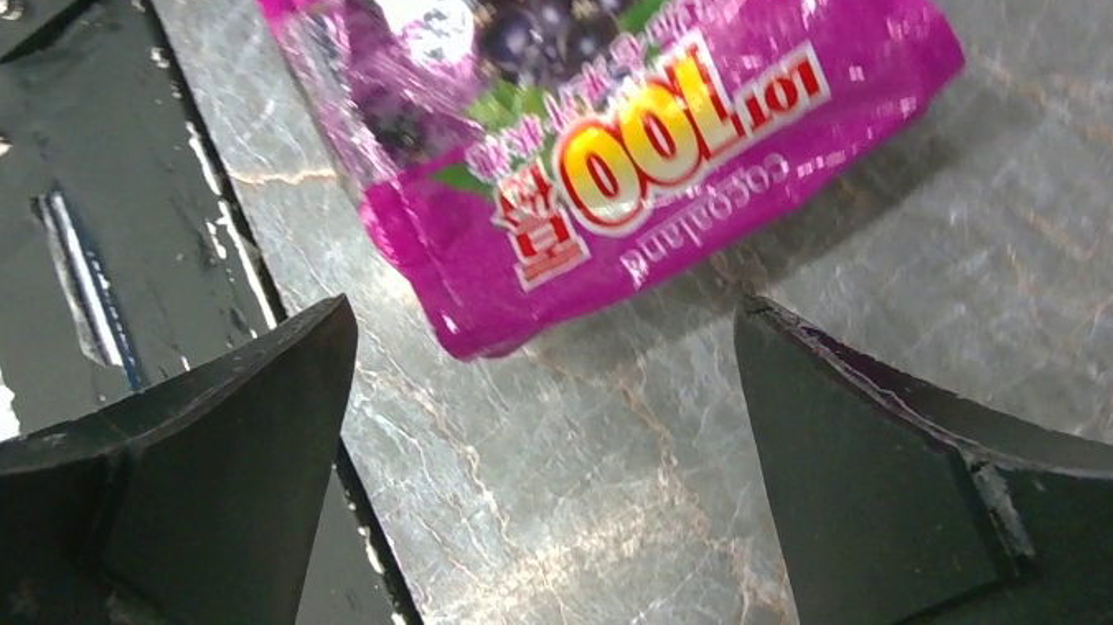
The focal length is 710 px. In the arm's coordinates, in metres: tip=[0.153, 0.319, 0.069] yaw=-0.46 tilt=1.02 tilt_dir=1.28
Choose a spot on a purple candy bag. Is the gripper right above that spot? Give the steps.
Purple candy bag: pixel (609, 32)
Spot straight below the gripper: (560, 311)
Gap right in the picture ≈ 0.013 m
Gap up in the picture ≈ 0.062 m
Picture right, in the arm's axes = (cos(yaw), sin(yaw)) = (cos(-0.46), sin(-0.46)) = (0.896, -0.444)
Picture up, in the arm's axes = (-sin(yaw), cos(yaw)) = (0.444, 0.896)
Move = gap right × picture right + gap up × picture up = 0.013 × (0.896, -0.444) + 0.062 × (0.444, 0.896) = (0.039, 0.050) m
Goal = tip + move = (0.153, 0.319) + (0.039, 0.050) = (0.192, 0.369) m
Length of the move = √(0.039² + 0.050²) = 0.063 m
Lined up (within 0.02 m)? 0.063 ≥ 0.02, so no
